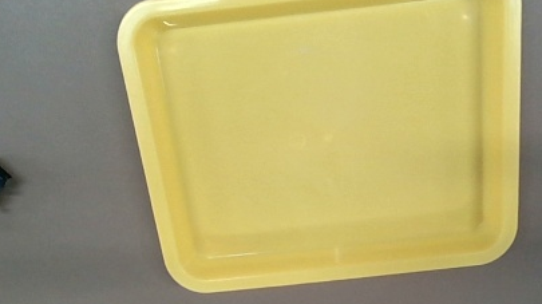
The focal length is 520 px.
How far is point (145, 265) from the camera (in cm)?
52.3
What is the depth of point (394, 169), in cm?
49.0
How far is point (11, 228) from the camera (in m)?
0.509
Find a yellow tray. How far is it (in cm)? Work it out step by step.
Pixel: (328, 122)
Opposite edges: (140, 150), (518, 108)
Size in pixels = √((518 − 140)² + (150 − 108)²) = 380 px
True size ≈ 33.8 cm
Distance from the camera = focal length × true size / size in pixels = 520 × 33.8 / 380 = 46.3 cm
